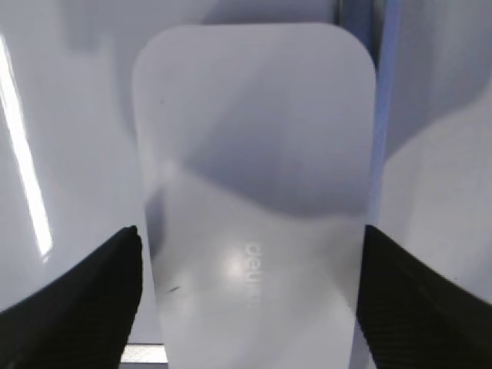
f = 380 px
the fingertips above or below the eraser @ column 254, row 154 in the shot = below
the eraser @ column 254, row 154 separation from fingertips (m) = 0.035
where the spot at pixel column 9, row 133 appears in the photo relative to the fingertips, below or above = above
